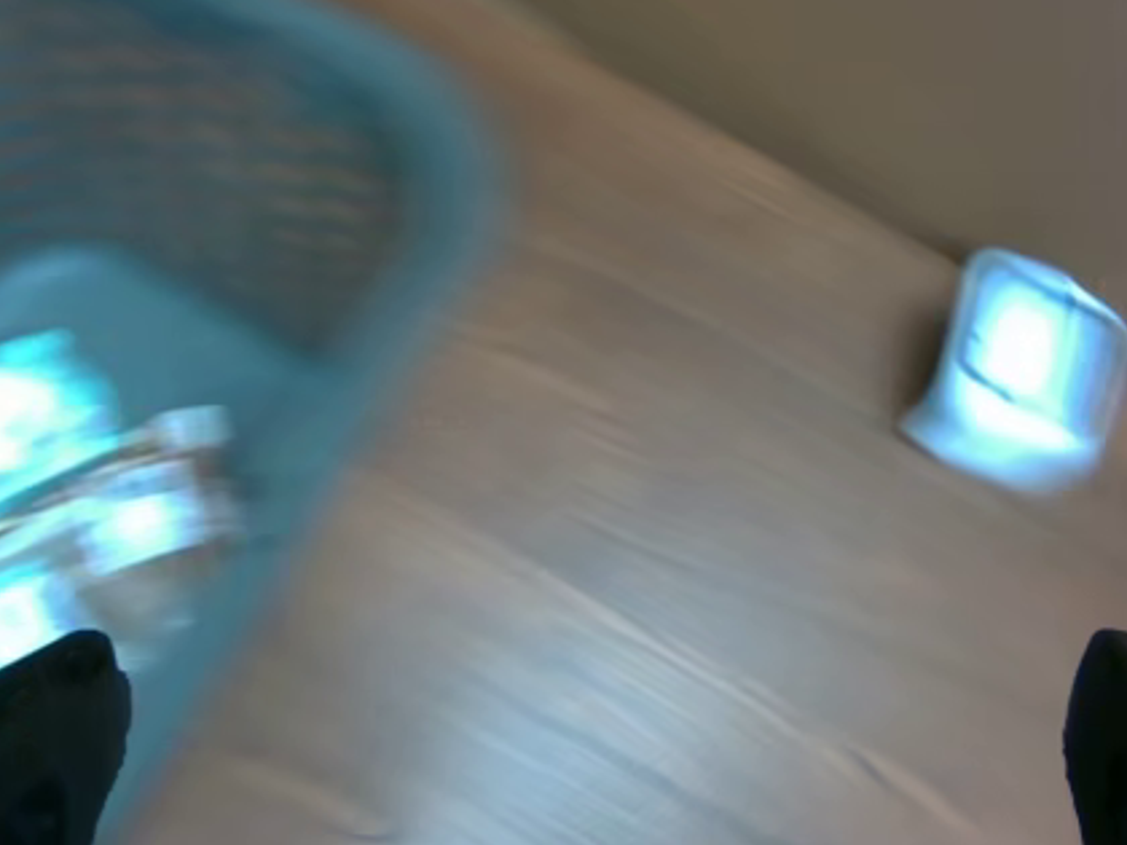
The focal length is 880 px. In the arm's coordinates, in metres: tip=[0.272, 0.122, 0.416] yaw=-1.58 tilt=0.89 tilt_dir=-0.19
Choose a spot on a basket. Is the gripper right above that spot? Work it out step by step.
Basket: at (38, 116)
Where the gripper would land: (372, 737)
Error right in the image ~ -0.186 m
Error up in the image ~ 0.266 m
Image right, in the arm's axes = (cos(yaw), sin(yaw)) = (cos(-1.58), sin(-1.58)) = (-0.009, -1.000)
Image up, in the arm's axes = (-sin(yaw), cos(yaw)) = (1.000, -0.009)
Move = error right * image right + error up * image up = -0.186 * (-0.009, -1.000) + 0.266 * (1.000, -0.009) = (0.268, 0.184) m
New position = tip + move = (0.272, 0.122) + (0.268, 0.184) = (0.540, 0.306) m
Distance to move = sqrt(0.268**2 + 0.184**2) = 0.325 m
Lined up (within 0.02 m)? 0.325 >= 0.02, so no
